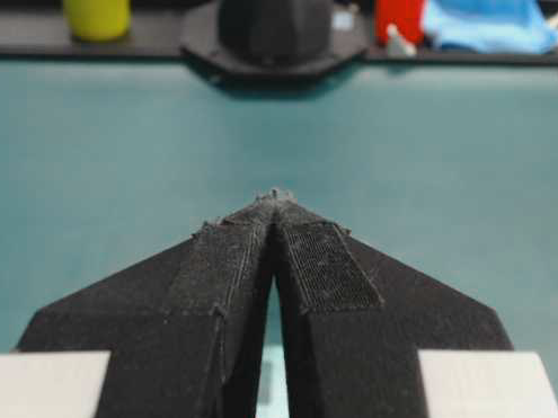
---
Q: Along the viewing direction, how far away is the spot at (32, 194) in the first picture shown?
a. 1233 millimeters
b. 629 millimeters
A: b
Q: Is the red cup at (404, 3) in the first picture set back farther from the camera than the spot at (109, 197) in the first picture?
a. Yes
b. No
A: a
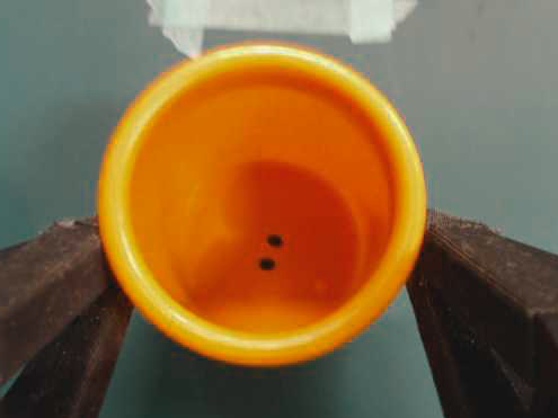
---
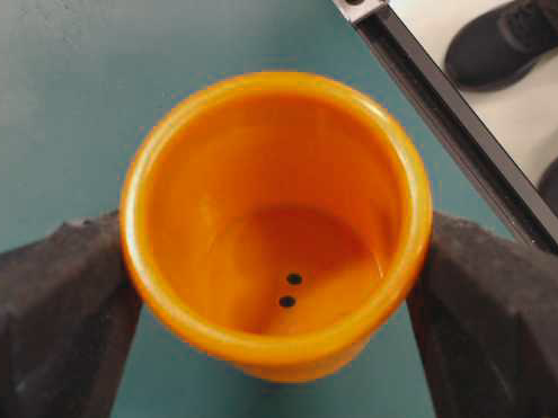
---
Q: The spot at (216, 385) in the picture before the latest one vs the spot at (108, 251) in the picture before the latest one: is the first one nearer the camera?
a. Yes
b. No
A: b
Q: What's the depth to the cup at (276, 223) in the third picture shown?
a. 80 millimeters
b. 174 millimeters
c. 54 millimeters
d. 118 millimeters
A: b
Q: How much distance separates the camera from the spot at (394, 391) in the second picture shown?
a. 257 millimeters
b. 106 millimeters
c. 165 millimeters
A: c
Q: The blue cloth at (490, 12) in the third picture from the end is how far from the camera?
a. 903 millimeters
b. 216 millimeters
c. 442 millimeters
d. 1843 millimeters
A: a
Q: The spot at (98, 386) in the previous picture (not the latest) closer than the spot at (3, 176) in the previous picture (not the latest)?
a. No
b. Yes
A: b
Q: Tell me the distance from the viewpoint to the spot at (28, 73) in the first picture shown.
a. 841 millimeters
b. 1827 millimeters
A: a
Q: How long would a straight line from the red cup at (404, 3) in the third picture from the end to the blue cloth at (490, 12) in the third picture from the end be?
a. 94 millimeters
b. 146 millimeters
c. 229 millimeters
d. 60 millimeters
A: b
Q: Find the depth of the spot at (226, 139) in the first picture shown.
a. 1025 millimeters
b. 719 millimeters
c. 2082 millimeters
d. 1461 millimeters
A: b
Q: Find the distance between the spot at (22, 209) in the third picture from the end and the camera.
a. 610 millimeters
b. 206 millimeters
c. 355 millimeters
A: a
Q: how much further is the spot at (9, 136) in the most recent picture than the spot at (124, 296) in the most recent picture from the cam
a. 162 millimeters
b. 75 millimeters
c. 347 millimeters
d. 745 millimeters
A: b
